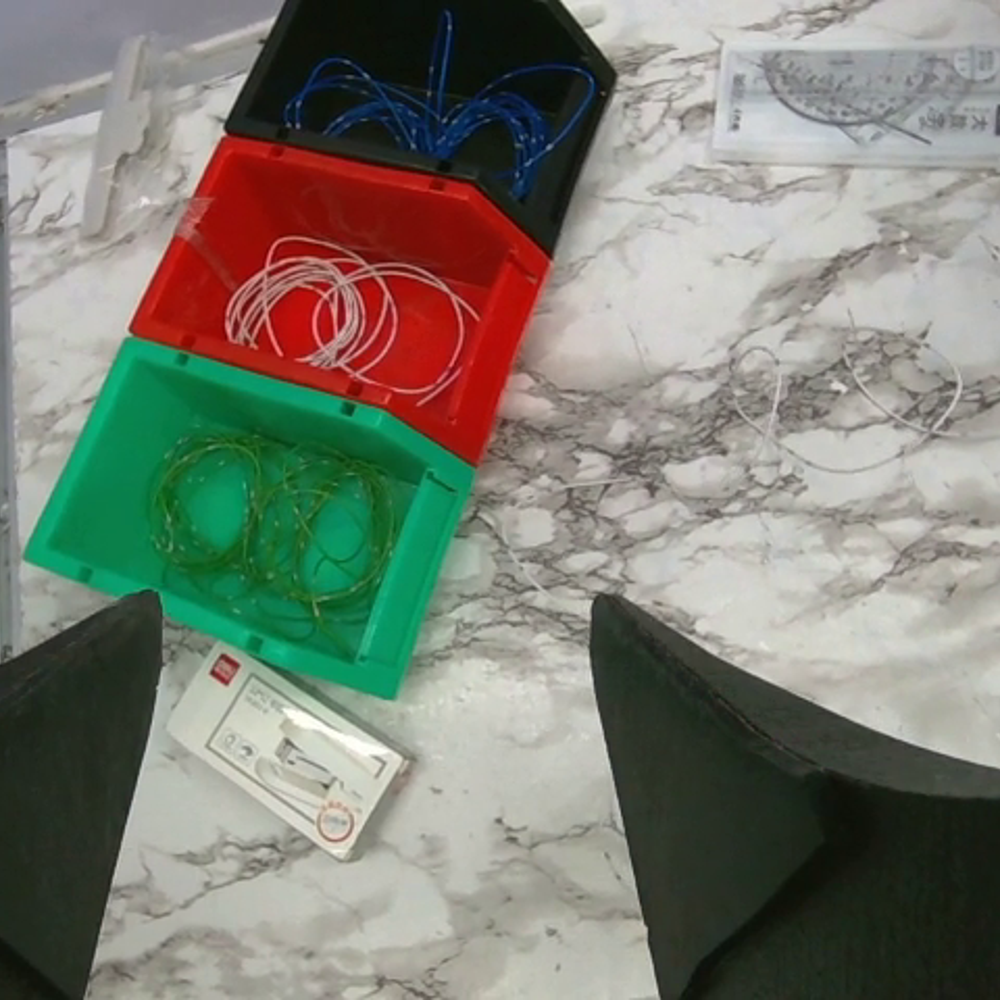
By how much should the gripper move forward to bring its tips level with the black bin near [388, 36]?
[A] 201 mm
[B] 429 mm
B
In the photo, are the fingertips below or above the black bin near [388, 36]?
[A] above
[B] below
B
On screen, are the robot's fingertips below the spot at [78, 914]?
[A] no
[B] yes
A
